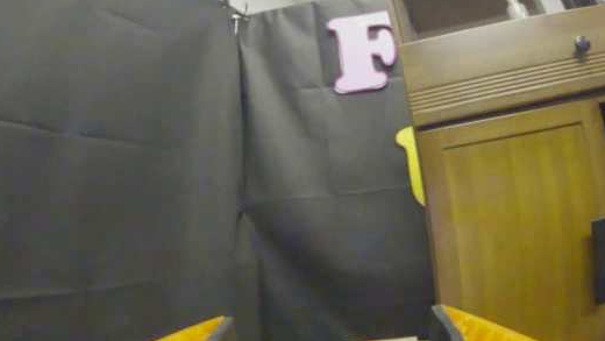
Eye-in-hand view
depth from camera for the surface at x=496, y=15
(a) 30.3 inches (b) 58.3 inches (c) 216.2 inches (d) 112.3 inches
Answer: (a) 30.3 inches
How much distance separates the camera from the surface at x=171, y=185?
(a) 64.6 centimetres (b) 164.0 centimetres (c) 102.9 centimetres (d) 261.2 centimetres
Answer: (c) 102.9 centimetres
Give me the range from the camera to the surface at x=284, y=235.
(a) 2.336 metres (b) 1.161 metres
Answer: (b) 1.161 metres
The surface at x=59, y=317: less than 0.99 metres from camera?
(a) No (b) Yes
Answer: (b) Yes
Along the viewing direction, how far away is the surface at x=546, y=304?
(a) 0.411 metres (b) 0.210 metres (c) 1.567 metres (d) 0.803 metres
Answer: (a) 0.411 metres
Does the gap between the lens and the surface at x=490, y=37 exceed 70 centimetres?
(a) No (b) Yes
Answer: (a) No
